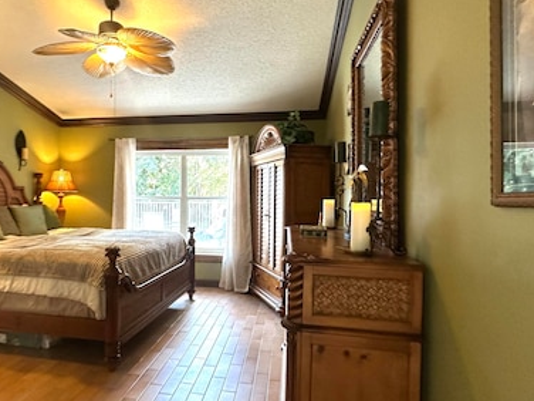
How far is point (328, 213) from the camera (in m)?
2.78
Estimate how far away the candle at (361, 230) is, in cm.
156.3
